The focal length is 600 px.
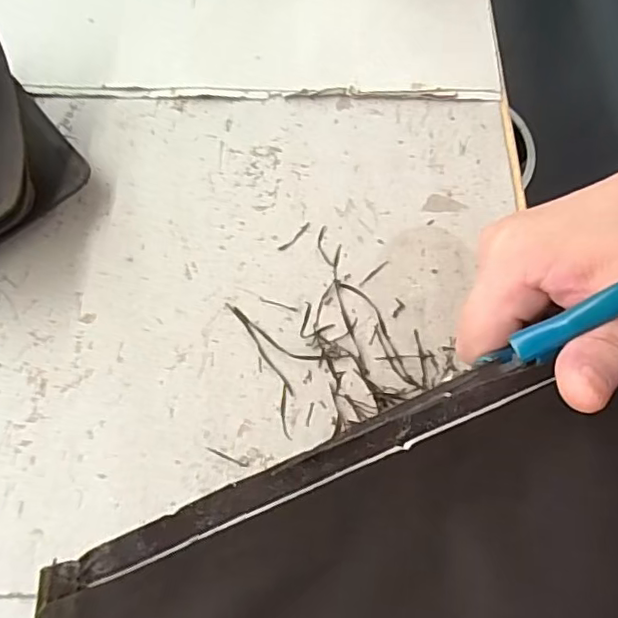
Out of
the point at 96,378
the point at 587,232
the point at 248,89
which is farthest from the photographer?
the point at 248,89

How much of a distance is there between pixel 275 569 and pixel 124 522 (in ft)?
0.47

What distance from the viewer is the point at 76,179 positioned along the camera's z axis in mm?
350

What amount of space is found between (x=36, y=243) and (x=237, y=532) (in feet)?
0.82

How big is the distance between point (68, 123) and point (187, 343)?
6.91 inches

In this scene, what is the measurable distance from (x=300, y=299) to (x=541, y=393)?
160 mm

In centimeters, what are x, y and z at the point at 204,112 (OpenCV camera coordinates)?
(-6.7, -12.8, 39.1)

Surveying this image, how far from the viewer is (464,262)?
13.25 inches

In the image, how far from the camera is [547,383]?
0.20m

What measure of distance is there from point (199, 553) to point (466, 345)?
0.12 meters

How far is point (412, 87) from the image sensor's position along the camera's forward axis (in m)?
0.39

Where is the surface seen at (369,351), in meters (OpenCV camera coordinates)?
(0.033, 0.022, 0.318)

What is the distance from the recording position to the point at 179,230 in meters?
0.35

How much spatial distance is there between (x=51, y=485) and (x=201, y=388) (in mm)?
82

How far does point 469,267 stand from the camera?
33.6cm

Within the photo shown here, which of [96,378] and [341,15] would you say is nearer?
[96,378]

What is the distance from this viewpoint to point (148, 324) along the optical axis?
330 mm

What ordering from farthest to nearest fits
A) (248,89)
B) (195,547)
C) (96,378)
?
(248,89) > (96,378) > (195,547)

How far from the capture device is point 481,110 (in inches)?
15.13

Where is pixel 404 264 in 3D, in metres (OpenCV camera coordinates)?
(0.055, -0.026, 0.338)

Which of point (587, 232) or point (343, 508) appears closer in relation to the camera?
point (343, 508)

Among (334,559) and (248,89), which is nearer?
(334,559)

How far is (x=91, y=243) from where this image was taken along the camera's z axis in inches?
13.87
